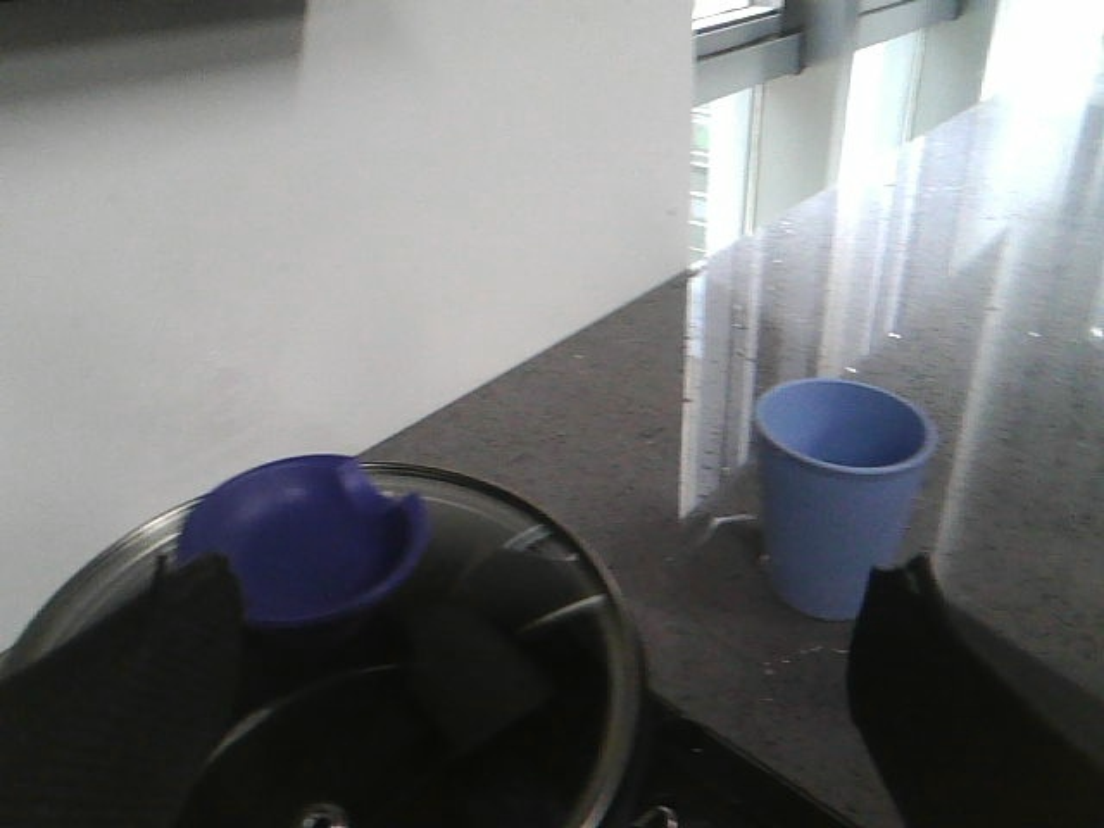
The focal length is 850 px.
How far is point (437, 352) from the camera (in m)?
0.603
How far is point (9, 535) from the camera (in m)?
0.410
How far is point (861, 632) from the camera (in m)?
0.102
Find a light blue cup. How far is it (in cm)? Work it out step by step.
Location: (846, 447)
Edge pixels: (783, 599), (861, 384)
Apparent span = sqrt((861 - 783)**2 + (599 - 384)**2) = 229 px
Actual span ~ 12.0 cm
Depth = focal length * actual span / apparent span = 850 * 12.0 / 229 = 44.5 cm
